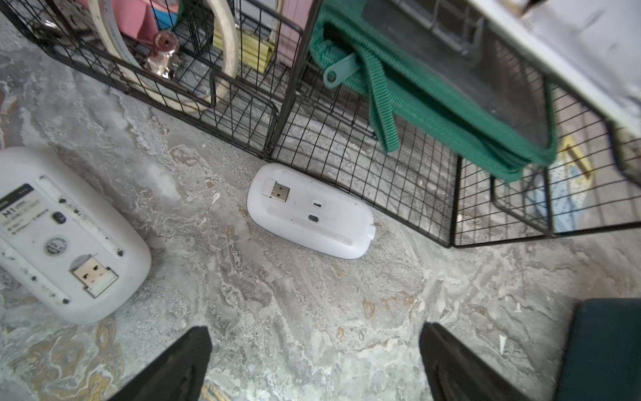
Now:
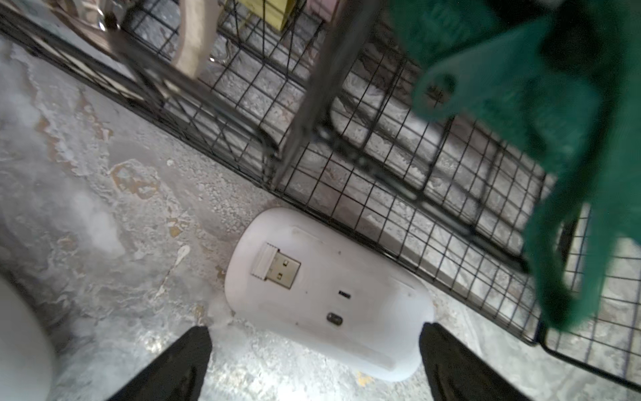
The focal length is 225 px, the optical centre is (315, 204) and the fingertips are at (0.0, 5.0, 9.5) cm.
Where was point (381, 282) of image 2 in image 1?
[338, 197]
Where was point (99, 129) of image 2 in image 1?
[161, 129]
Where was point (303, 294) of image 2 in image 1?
[293, 204]
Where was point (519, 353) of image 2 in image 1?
[441, 255]
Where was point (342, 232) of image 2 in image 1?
[312, 177]
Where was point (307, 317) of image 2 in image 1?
[297, 216]
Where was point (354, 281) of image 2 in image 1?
[322, 197]
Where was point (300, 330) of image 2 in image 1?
[294, 224]
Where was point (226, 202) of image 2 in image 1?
[240, 167]
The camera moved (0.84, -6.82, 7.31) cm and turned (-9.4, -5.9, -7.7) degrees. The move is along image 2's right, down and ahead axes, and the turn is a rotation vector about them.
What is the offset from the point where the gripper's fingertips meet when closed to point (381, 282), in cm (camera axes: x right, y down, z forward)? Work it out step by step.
Match in image 1: (338, 197)
Lens distortion: small
With the camera's turn undone = (338, 197) rotated by (9.4, 5.9, 7.7) degrees = (366, 164)
Parallax in y = 164 - 282 = -118 px
Pixels from centre = 164 - 204 = -40 px
Depth = (focal length * move down - pixels from centre * move ahead) / parallax = (225 * (-6.82) - (-40) * 7.31) / (-118) = (-1534.5 - (-292.4)) / (-118) = -1242.1 / (-118) = 10.5 cm
Right of the camera ~ 3.1 cm
Down from the camera ~ 3.4 cm
From the fingertips = (right, down, depth) - fingertips = (3.1, 3.4, 10.5) - (0.0, 5.0, 9.5) = (3.1, -1.6, 1.0) cm
If I closed now, would that point be between the fingertips? no
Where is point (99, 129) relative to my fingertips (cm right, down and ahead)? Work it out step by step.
Match in image 1: (161, 129)
Lens distortion: small
With the camera's turn undone = (161, 129) rotated by (9.4, 5.9, 7.7) degrees = (196, 72)
Parallax in x = 196 - 99 = 97 px
Pixels from centre = 196 - 315 = -119 px
Depth = (focal length * move right - pixels from centre * move ahead) / parallax = (225 * 0.84 - (-119) * 7.31) / 97 = (189 - (-869.89)) / 97 = 1058.89 / 97 = 10.9 cm
Right of the camera ~ -10.5 cm
Down from the camera ~ -3.4 cm
From the fingertips = (right, down, depth) - fingertips = (-10.5, -3.4, 10.9) - (0.0, 5.0, 9.5) = (-10.5, -8.4, 1.4) cm
If I closed now, would that point be between the fingertips? no
